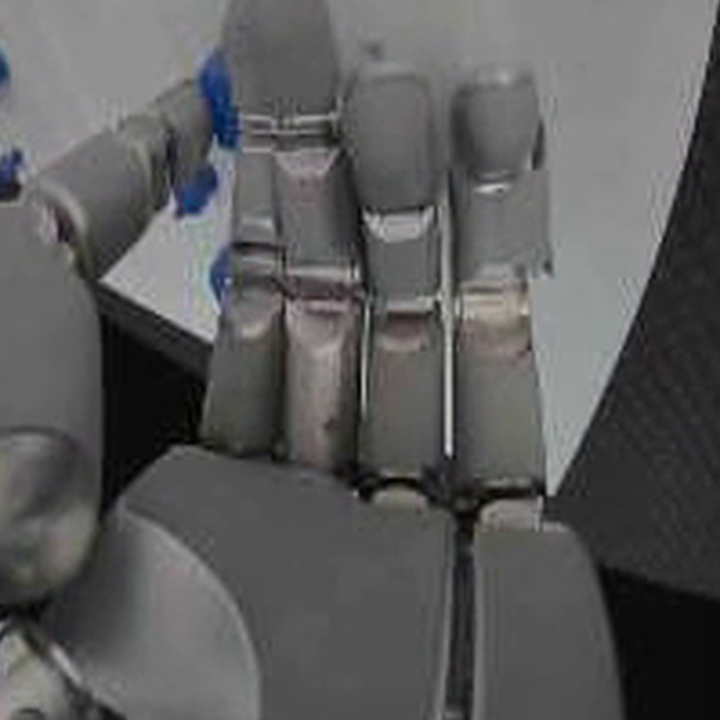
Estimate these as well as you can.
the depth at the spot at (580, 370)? It's about 7.0 inches away.
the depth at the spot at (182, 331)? It's about 13.4 inches away.
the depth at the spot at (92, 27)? It's about 5.5 inches away.
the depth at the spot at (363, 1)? It's about 3.9 inches away.
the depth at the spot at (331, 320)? It's about 4.0 inches away.
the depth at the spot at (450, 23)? It's about 3.9 inches away.
